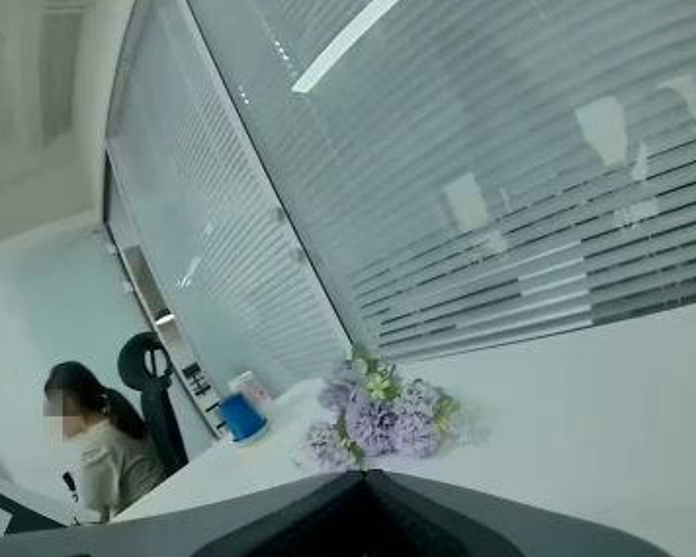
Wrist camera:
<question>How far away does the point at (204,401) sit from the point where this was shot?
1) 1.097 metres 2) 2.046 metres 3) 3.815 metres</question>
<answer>2</answer>
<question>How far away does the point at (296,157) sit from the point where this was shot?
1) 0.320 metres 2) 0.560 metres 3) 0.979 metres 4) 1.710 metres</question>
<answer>2</answer>
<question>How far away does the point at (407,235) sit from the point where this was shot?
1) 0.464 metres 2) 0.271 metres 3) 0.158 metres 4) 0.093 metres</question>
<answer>1</answer>
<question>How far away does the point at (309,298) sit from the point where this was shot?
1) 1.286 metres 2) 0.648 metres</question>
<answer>2</answer>
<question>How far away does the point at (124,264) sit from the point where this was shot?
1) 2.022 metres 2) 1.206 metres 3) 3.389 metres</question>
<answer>1</answer>
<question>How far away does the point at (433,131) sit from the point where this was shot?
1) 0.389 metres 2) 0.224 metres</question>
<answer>1</answer>
